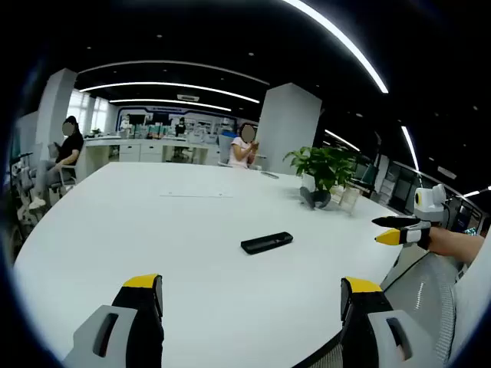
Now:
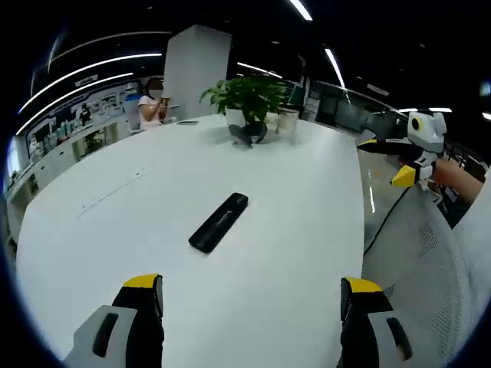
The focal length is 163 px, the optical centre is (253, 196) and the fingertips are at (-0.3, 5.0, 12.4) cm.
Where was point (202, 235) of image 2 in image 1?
[252, 244]
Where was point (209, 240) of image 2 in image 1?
[256, 248]
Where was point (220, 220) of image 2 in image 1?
[267, 242]
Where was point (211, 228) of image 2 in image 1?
[259, 243]
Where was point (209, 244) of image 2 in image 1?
[254, 250]
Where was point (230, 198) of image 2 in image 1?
[280, 233]
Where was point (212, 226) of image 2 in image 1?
[260, 242]
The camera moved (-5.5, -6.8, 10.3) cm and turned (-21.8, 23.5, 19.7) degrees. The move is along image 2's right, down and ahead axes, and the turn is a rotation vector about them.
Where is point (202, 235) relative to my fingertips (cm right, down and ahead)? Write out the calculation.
Same point in image 1: (252, 244)
Lens distortion: small
With the camera's turn undone = (252, 244) rotated by (21.8, -23.5, -19.7) degrees = (190, 192)
Parallax in y = 192 − 235 = -43 px
Pixels from centre = 192 − 196 = -4 px
Depth = (focal length × move down − pixels from centre × move ahead) ÷ parallax = (163 × (-6.8) − (-4) × 10.3) ÷ (-43) = (-1108.4 − (-41.2)) ÷ (-43) = -1067.2 ÷ (-43) = 24.8 cm
Right of the camera ≈ -8.2 cm
Down from the camera ≈ 6.3 cm
Offset = (right, down, depth) − fingertips = (-8.2, 6.3, 24.8) − (-0.3, 5.0, 12.4) = (-7.9, 1.3, 12.4) cm
Would closing now pinch that exact spot? no
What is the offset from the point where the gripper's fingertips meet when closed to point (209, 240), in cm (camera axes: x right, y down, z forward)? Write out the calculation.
Same point in image 1: (256, 248)
Lens distortion: small
With the camera's turn undone = (256, 248) rotated by (21.8, -23.5, -19.7) degrees = (195, 194)
Parallax in y = 194 − 240 = -46 px
Pixels from centre = 194 − 196 = -2 px
Depth = (focal length × move down − pixels from centre × move ahead) ÷ parallax = (163 × (-6.8) − (-2) × 10.3) ÷ (-46) = (-1108.4 − (-20.6)) ÷ (-46) = -1087.8 ÷ (-46) = 23.6 cm
Right of the camera ≈ -6.8 cm
Down from the camera ≈ 6.7 cm
Offset = (right, down, depth) − fingertips = (-6.8, 6.7, 23.6) − (-0.3, 5.0, 12.4) = (-6.5, 1.7, 11.2) cm
Would closing now pinch that exact spot? no
